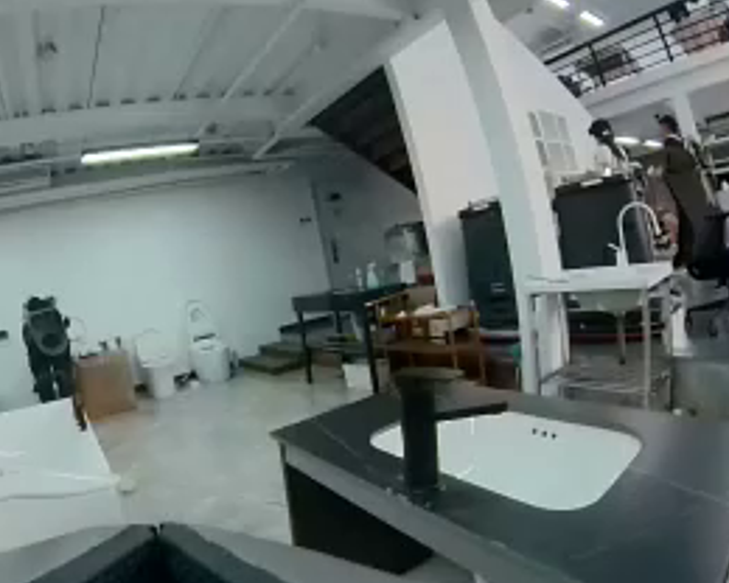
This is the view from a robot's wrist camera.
1. nearer the camera? point (102, 60) or point (528, 99)
point (102, 60)
2. how about point (239, 256), is it farther than 350 centimeters from the camera
yes
3. Please report the distance between the lens and point (43, 368). Use centimetres. A rough figure will do.
291
4. Depth to point (158, 368), please. Use centimetres. A rough figure will do.
422
